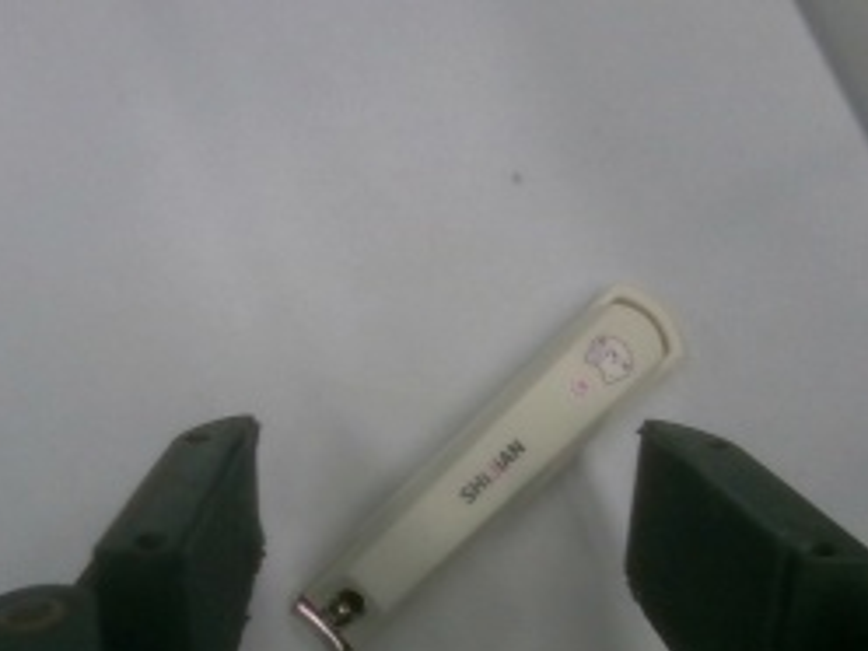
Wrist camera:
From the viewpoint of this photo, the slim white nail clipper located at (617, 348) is 0.116m away.
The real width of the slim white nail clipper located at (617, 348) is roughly 0.012m.
